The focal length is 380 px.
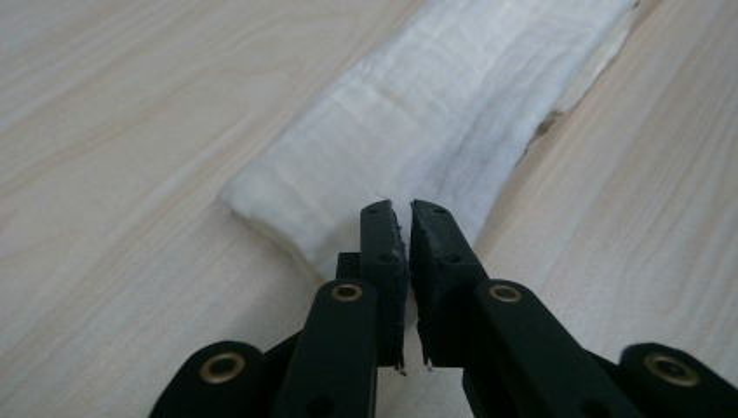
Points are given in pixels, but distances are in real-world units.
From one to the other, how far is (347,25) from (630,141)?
0.130 meters

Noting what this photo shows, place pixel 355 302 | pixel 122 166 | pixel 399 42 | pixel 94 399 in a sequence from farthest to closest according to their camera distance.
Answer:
pixel 399 42 > pixel 122 166 > pixel 94 399 > pixel 355 302

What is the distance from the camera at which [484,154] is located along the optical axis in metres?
0.129

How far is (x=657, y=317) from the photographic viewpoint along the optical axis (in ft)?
0.416

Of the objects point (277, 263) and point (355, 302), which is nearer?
point (355, 302)

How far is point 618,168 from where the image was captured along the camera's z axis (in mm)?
148

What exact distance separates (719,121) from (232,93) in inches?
8.06

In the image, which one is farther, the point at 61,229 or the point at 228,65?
the point at 228,65

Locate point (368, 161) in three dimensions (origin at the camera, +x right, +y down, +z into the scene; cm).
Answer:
(0.0, -1.6, 12.8)

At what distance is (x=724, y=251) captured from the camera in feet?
0.449

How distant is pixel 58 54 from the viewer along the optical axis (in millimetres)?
156

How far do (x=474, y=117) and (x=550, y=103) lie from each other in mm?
35

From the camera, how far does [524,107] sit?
14.2cm

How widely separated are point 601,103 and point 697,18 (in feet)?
0.262

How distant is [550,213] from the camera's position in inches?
5.48

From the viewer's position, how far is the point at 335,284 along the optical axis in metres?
0.074

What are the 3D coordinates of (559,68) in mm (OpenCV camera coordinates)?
(79, -59, 157)
